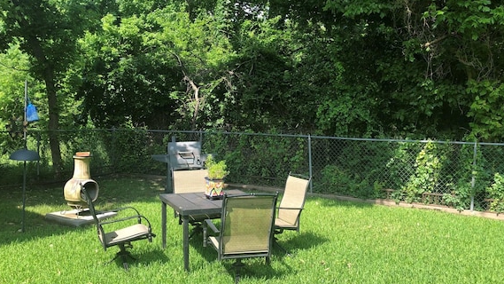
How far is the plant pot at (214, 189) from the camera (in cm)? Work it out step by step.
Edges: (214, 178), (214, 199)
True size ≈ 25.7 cm
Size in the image = 199 − 178 = 21 px
Focal length ≈ 390 px
Depth = focal length × true size / size in the image = 390 × 25.7 / 21 = 477.3 cm
